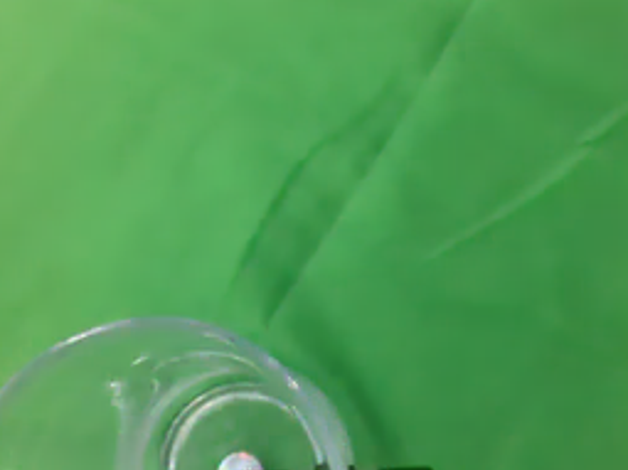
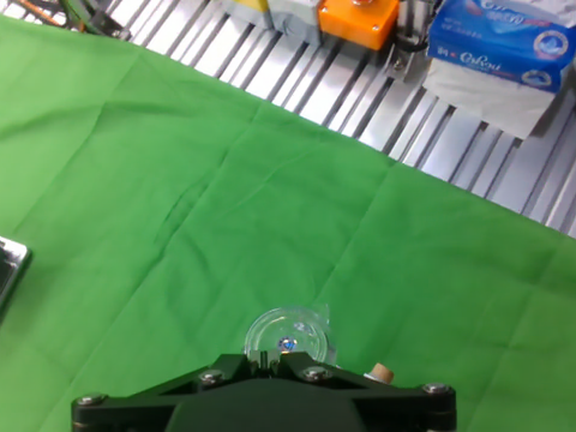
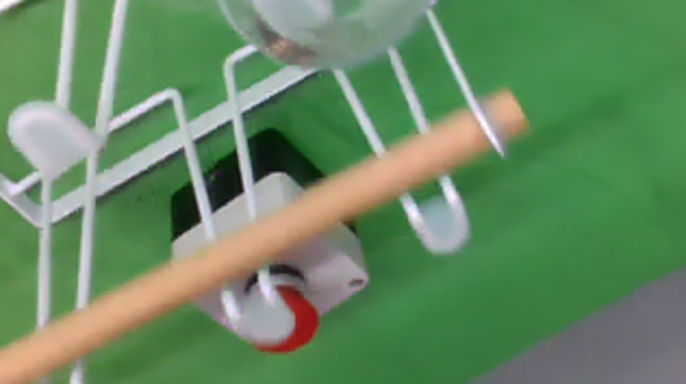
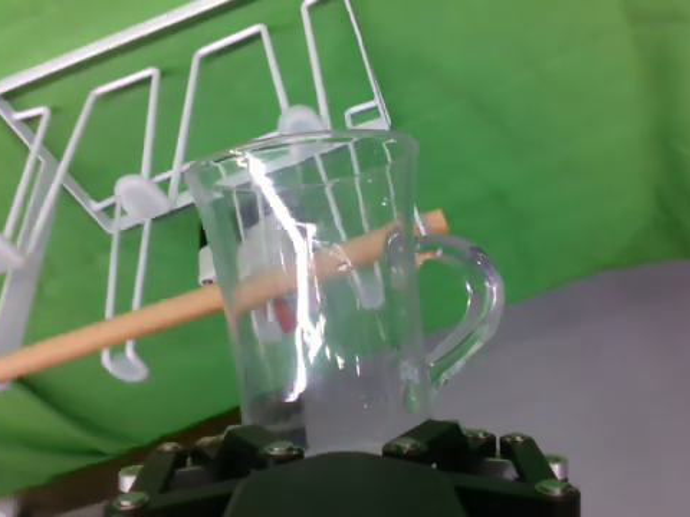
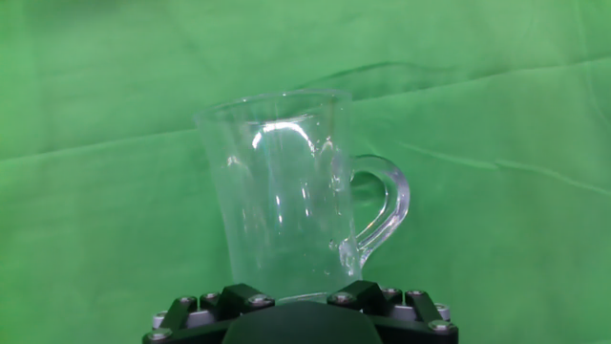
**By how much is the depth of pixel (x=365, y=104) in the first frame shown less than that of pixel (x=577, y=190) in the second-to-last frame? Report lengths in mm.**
168 millimeters.

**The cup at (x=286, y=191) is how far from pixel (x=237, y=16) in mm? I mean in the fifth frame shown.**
122 millimeters.

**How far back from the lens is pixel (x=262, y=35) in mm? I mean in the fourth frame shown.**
403 millimeters.

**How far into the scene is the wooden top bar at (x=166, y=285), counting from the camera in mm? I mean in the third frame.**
361 millimeters.

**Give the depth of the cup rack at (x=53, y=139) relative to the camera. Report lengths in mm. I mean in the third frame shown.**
354 millimeters.

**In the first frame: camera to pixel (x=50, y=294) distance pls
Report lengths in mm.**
390 millimeters.

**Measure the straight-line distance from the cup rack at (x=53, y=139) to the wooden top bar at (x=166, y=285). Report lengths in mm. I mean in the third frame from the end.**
64 millimeters.

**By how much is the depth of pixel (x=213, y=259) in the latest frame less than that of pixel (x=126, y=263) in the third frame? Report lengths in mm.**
272 millimeters.

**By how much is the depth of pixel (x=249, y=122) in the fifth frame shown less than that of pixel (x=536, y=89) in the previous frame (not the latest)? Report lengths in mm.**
183 millimeters.

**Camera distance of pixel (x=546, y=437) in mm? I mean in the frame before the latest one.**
716 millimeters.

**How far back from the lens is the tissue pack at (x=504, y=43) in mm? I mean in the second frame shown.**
543 millimeters.

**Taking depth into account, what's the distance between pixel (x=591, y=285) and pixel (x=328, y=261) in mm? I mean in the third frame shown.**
251 millimeters.

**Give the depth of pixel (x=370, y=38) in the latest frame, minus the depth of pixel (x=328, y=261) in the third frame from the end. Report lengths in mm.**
-158 millimeters.

